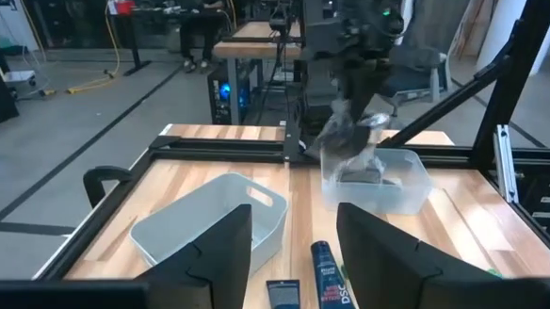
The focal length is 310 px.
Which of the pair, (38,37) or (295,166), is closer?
(295,166)

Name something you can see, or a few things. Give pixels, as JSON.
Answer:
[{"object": "clear-wrapped tin", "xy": [349, 138]}]

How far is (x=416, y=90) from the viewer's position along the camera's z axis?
213.4 cm

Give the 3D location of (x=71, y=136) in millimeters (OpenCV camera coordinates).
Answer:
(-1823, -164, 2682)

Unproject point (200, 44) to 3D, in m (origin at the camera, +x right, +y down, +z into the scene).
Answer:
(-1.021, -1.491, 4.157)

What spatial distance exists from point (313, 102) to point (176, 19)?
399.2cm

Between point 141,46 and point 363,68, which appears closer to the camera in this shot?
point 363,68

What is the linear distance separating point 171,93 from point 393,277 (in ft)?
12.466

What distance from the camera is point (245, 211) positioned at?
0.321 ft

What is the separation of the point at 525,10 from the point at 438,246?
41.7cm

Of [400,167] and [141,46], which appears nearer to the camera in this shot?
[400,167]

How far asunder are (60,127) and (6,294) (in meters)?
3.454

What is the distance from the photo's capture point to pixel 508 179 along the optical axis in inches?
22.97

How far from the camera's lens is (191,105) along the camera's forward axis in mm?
3232

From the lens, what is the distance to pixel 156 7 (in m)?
3.880

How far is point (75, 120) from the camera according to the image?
117.46 inches

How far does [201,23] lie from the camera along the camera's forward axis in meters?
3.995

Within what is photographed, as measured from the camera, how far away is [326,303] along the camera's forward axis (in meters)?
0.387
